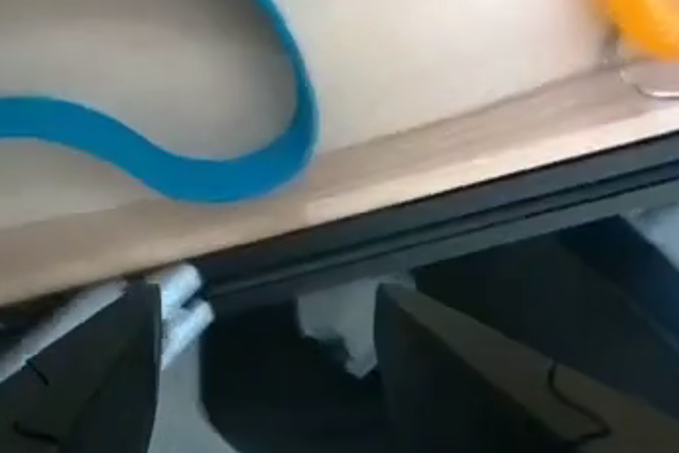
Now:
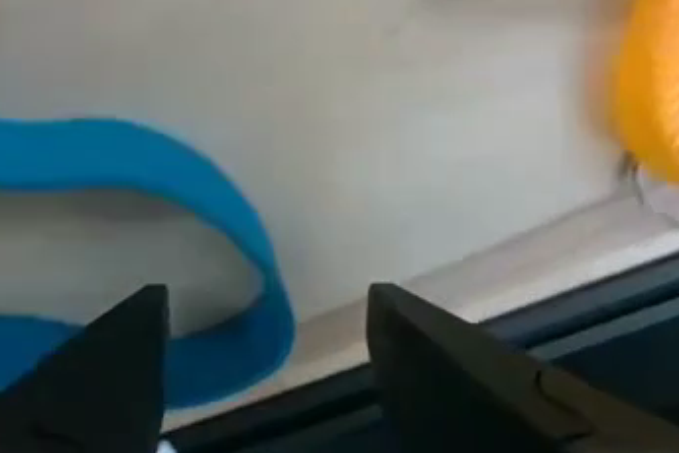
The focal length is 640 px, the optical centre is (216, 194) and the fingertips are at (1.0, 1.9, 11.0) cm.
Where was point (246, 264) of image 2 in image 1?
[286, 86]
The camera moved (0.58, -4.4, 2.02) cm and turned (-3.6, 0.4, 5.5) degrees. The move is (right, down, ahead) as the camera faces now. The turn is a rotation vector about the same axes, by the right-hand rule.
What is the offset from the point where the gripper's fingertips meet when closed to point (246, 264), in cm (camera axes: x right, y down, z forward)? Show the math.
Match in image 1: (286, 86)
Lens distortion: small
Without the rotation = (286, 86) rotated by (3.6, -0.4, -5.5) degrees = (270, 38)
Disparity in y = 38 - 264 = -226 px
Pixels from centre = 38 - 194 = -156 px
Depth = (focal length × move down - pixels from centre × move ahead) / disparity = (640 × (-4.4) - (-156) × 2.02) / (-226) = (-2816 - (-315.12)) / (-226) = -2500.88 / (-226) = 11.1 cm
Right of the camera = (x - centre x) × depth / focal length = (246 - 216) × 11.1 / 640 = 0.5 cm
Down from the camera = (y - centre y) × depth / focal length = (264 - 194) × 11.1 / 640 = 1.2 cm
Offset = (right, down, depth) - fingertips = (0.5, 1.2, 11.1) - (1.0, 1.9, 11.0) = (-0.5, -0.7, 0.1) cm
Between the fingers? yes
